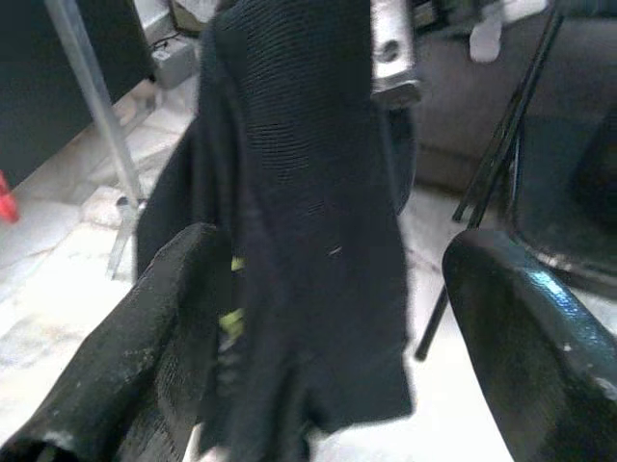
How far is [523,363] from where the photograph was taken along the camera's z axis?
0.067m

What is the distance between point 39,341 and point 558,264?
37.60 inches

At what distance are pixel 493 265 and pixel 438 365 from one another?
815 mm

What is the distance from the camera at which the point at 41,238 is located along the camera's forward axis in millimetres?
933

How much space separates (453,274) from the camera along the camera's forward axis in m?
0.097

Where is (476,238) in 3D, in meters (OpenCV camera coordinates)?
(0.037, 0.001, 0.088)

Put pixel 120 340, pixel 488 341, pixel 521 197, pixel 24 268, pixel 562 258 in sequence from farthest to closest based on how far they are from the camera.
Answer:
pixel 24 268, pixel 521 197, pixel 562 258, pixel 488 341, pixel 120 340

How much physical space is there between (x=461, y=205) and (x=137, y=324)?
102.7 cm

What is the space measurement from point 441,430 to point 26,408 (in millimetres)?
782

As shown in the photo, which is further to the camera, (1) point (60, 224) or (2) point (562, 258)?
(1) point (60, 224)

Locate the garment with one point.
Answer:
[308,242]

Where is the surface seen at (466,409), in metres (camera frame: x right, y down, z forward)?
(0.301, 0.351, 0.767)

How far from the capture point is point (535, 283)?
69mm

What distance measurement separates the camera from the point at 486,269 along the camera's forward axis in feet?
0.264

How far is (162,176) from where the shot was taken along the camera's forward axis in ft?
0.651

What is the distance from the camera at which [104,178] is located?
3.474 feet

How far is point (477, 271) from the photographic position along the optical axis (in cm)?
8.5
